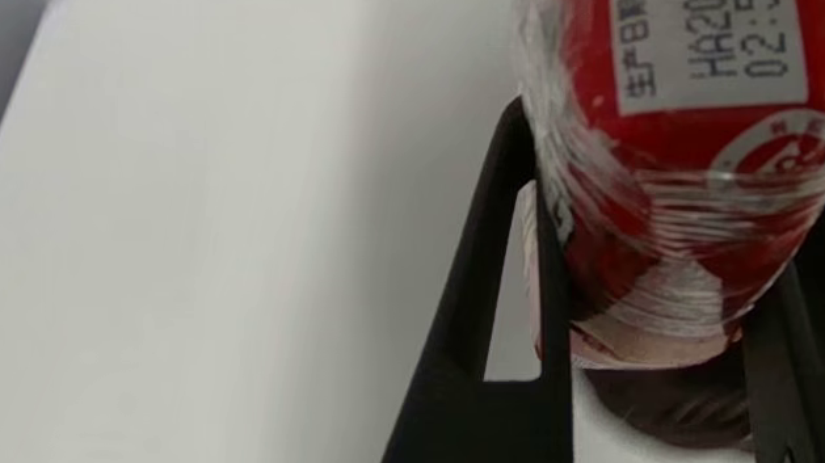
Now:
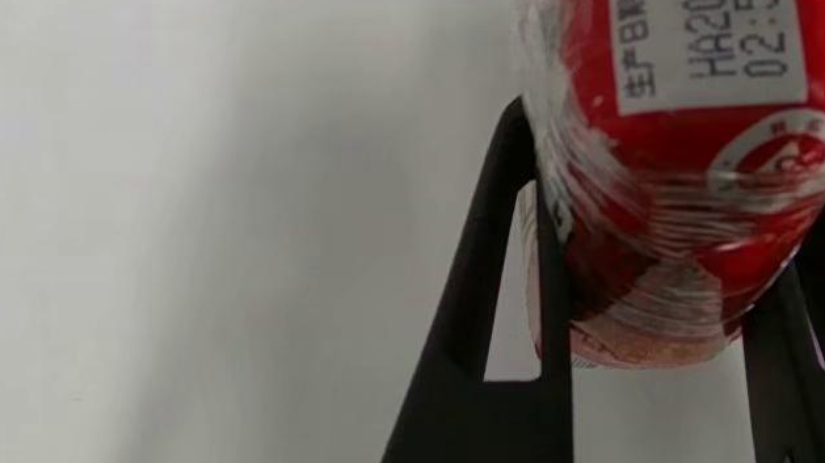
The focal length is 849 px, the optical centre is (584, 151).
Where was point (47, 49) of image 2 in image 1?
[104, 129]
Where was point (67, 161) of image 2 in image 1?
[115, 198]
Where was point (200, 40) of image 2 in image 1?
[193, 121]
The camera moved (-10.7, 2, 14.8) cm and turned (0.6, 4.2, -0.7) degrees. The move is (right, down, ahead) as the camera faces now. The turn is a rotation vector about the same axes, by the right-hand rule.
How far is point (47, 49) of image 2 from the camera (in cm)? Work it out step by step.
Same point in image 1: (104, 129)
Lens distortion: small
Corrected for the turn = (104, 129) rotated by (-0.6, -4.2, 0.7) degrees = (19, 131)
Disparity in y = 131 - 49 = 82 px
Pixels from centre = 131 - 151 = -20 px
Depth = (focal length * move down - pixels from centre * move ahead) / disparity = (849 * 2 - (-20) * 14.8) / 82 = (1698 - (-296)) / 82 = 1994 / 82 = 24.3 cm
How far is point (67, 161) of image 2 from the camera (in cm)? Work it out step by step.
Same point in image 1: (115, 198)
Lens distortion: small
Corrected for the turn = (115, 198) rotated by (-0.6, -4.2, 0.7) degrees = (29, 203)
Disparity in y = 203 - 161 = 42 px
Pixels from centre = 203 - 151 = 52 px
Depth = (focal length * move down - pixels from centre * move ahead) / disparity = (849 * 2 - 52 * 14.8) / 42 = (1698 - 769.6) / 42 = 928.4 / 42 = 22.1 cm
